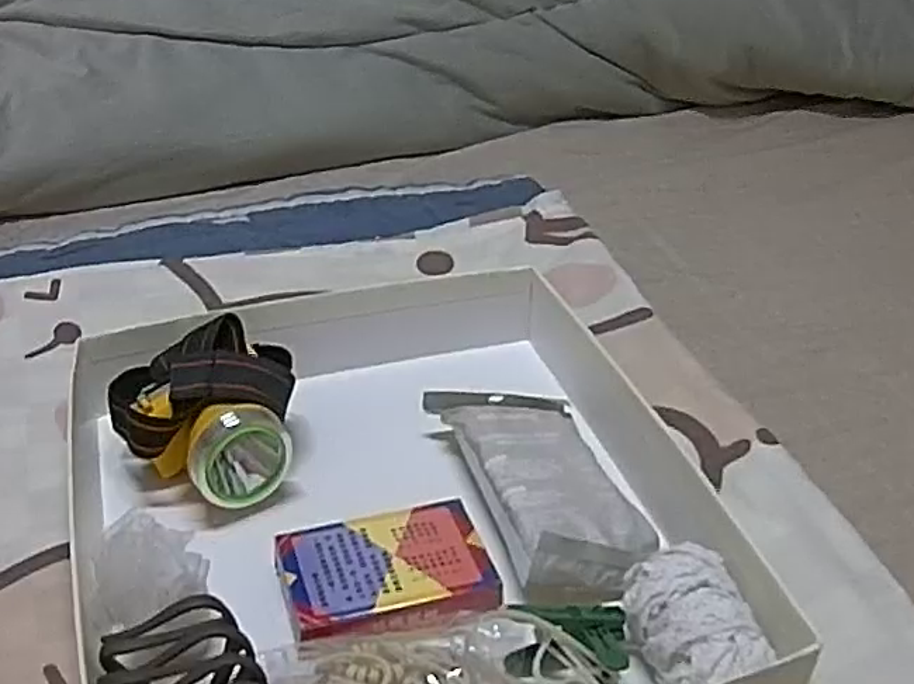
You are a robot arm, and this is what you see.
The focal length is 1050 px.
how far the yellow headlamp @ (217, 426) from the colourful card box @ (384, 582)
Measure in millimetres.

about 114 mm

ok so the yellow headlamp and the white wad, which one is further away from the camera in this shot

the yellow headlamp

Camera-wise, the grey pouch or the grey duvet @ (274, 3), which is closer?

the grey pouch

Checking: how far is the colourful card box @ (384, 582) from my camera right now? Measure in millimetres.

about 448 mm

Could you tell me how far apart the grey pouch @ (549, 482) and the white shallow box @ (730, 533) really are? Measure in millimetres.

about 95 mm

What would you say the width of the white wad is? Measure in millimetres.

about 49 mm

